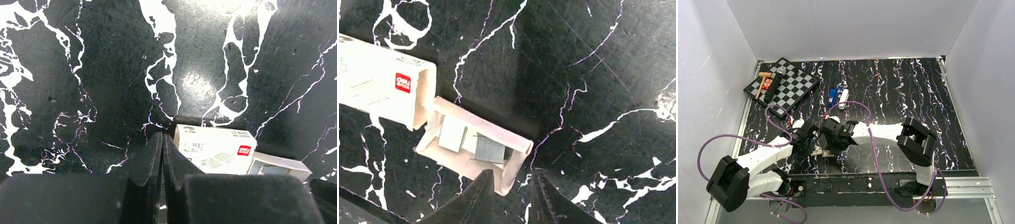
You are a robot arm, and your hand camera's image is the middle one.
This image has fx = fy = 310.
The TCP must translate sideways to align with the small white staple box at pixel (375, 82), by 0.064 m to the left.
The axial distance from the jaws to the small white staple box at pixel (375, 82) is 0.029 m.
